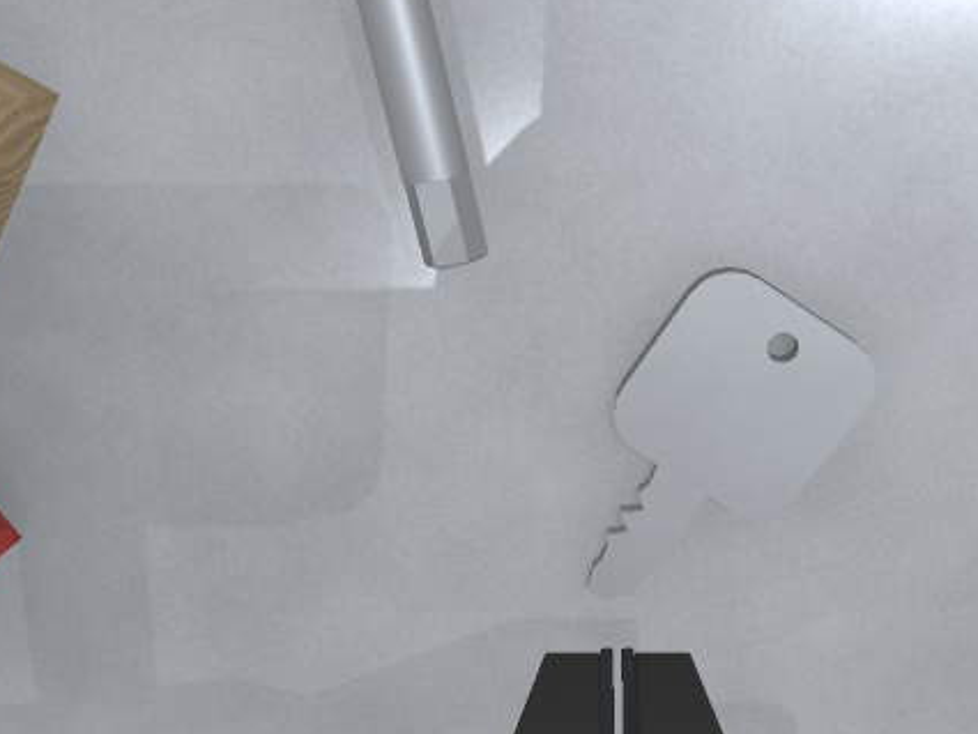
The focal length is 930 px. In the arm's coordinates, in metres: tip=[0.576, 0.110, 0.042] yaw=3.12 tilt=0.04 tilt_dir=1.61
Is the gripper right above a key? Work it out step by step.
Key: pixel (728, 415)
Spot straight below the gripper: (617, 617)
Offset right in the picture ≈ 0.014 m
Offset up in the picture ≈ 0.031 m
Picture right, in the arm's axes = (cos(yaw), sin(yaw)) = (cos(3.12), sin(3.12)) = (-1.000, 0.022)
Picture up, in the arm's axes = (-sin(yaw), cos(yaw)) = (-0.022, -1.000)
Move = offset right × picture right + offset up × picture up = 0.014 × (-1.000, 0.022) + 0.031 × (-0.022, -1.000) = (-0.015, -0.031) m
New position = tip + move = (0.576, 0.110) + (-0.015, -0.031) = (0.561, 0.079) m
Distance to move = √((-0.015)² + (-0.031)²) = 0.034 m
Lined up (within 0.02 m)? 0.034 ≥ 0.02, so no
